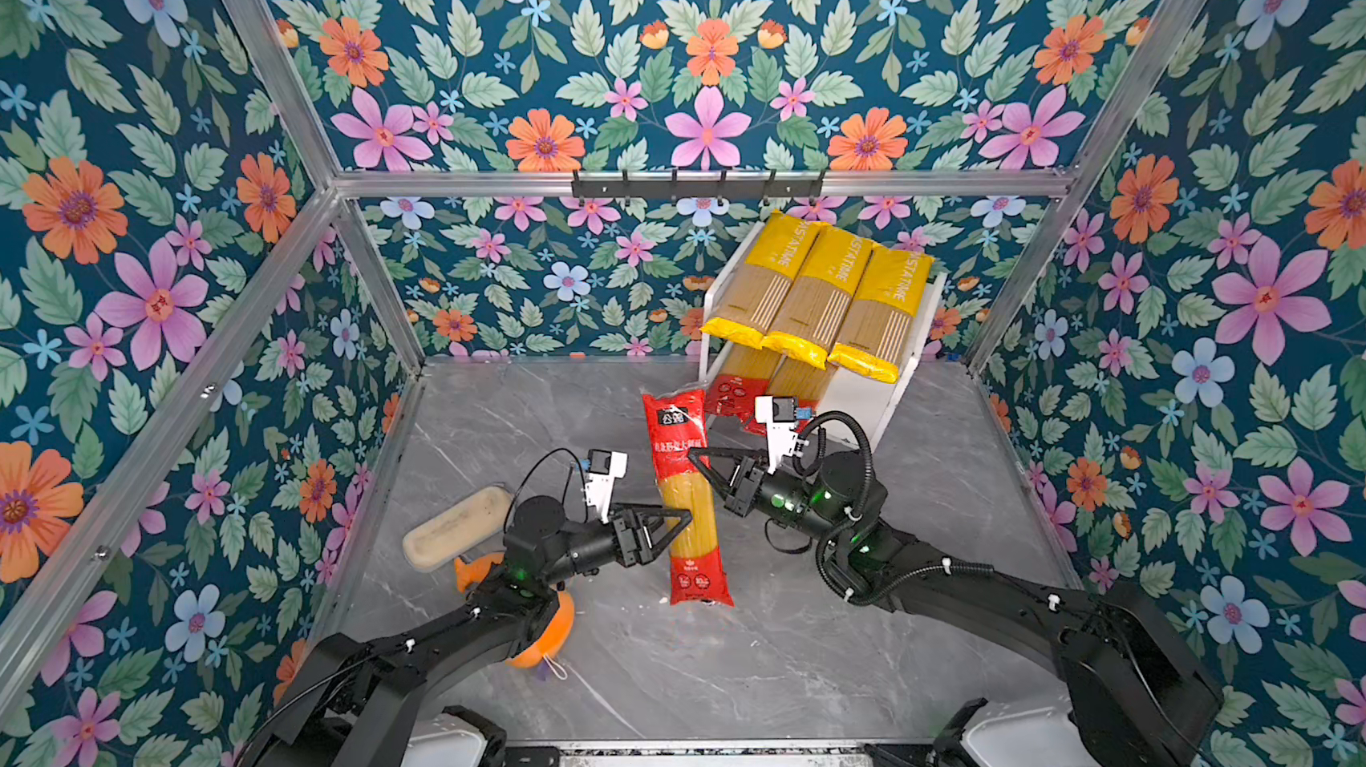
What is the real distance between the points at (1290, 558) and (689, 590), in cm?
67.2
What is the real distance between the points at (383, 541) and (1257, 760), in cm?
121.4
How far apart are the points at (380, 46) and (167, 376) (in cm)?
51.3
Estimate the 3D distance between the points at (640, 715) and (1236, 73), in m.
1.10
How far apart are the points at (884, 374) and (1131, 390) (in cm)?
43.2
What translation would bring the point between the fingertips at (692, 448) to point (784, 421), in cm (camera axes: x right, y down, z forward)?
10.5, -3.4, -5.7
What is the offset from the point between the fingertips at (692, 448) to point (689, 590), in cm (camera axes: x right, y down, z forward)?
-0.3, 18.6, 2.4
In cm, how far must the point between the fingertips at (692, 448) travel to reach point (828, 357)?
20.9
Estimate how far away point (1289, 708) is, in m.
0.66
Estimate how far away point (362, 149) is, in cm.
91.9
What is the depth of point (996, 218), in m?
1.01
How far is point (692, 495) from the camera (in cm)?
73.9
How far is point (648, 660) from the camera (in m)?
0.86
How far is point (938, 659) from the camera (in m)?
0.85
